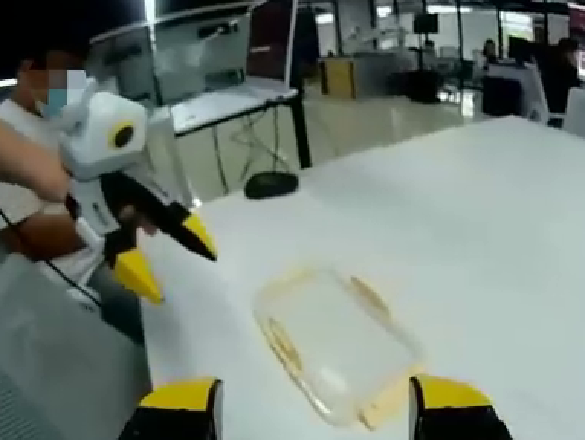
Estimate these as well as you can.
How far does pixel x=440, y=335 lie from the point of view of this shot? 27 cm.
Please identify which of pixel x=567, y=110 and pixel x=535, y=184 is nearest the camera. Pixel x=535, y=184.
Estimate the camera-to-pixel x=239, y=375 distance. 27 cm.
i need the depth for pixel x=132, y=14 413 cm.
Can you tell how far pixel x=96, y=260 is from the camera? 63 cm.
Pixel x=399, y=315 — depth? 30 cm.
